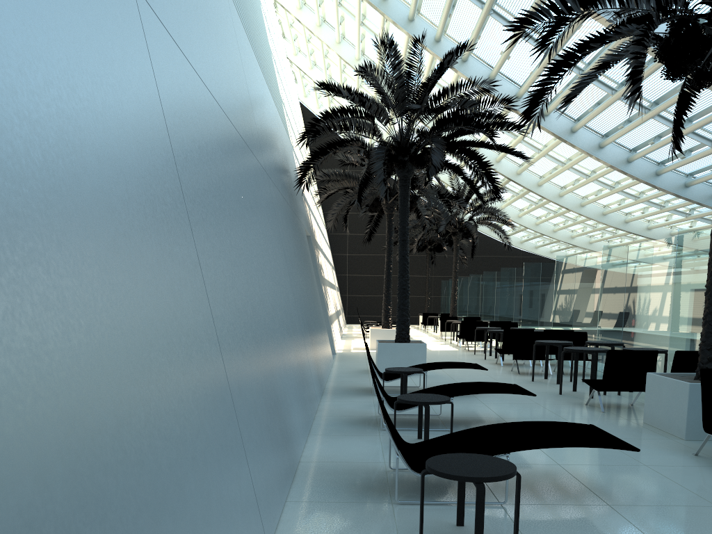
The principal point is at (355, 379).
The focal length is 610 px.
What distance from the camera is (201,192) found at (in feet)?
12.8

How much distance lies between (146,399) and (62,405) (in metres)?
0.60

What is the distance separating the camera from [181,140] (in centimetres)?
364

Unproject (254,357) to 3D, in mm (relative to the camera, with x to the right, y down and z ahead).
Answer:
(-757, -164, 4504)

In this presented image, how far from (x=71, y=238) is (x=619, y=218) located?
25.8m

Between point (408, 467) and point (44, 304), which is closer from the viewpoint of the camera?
point (44, 304)

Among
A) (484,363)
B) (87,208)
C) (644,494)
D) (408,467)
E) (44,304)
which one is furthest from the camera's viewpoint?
(484,363)

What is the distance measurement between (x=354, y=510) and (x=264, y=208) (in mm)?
4162

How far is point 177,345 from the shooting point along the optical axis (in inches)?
107

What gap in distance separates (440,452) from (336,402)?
424 centimetres

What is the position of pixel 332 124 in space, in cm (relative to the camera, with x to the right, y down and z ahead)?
(-44, -468, 1113)

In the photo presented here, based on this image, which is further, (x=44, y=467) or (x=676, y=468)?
(x=676, y=468)

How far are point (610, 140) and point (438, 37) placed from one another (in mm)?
5744

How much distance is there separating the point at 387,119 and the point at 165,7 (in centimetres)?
937

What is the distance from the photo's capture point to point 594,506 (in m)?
4.55

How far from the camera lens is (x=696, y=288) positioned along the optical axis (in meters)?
9.37

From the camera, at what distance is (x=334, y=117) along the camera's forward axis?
13.3 m

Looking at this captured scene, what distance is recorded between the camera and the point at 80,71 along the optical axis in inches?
88.3

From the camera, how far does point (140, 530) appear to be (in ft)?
6.37

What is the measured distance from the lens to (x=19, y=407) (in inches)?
55.9

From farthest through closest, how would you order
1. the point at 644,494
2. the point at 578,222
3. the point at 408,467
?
the point at 578,222, the point at 644,494, the point at 408,467

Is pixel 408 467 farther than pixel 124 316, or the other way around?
pixel 408 467

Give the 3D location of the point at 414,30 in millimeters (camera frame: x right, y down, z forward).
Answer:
(1686, -10128, 17599)
